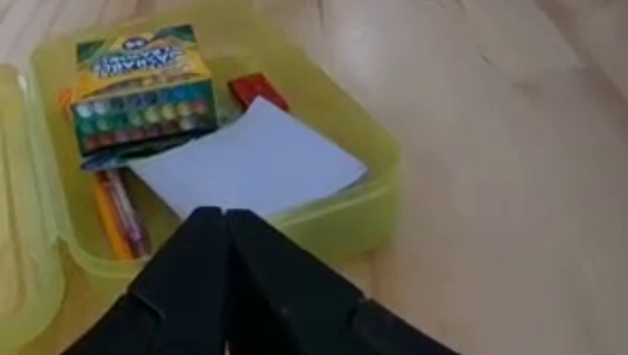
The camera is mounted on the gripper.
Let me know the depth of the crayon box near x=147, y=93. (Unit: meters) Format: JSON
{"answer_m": 0.336}
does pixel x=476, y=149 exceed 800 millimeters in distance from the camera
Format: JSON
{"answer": false}
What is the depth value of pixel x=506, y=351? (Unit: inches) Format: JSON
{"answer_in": 10.4}
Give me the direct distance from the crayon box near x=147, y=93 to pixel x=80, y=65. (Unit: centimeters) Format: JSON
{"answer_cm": 7.4}
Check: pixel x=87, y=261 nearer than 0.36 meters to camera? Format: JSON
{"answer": true}
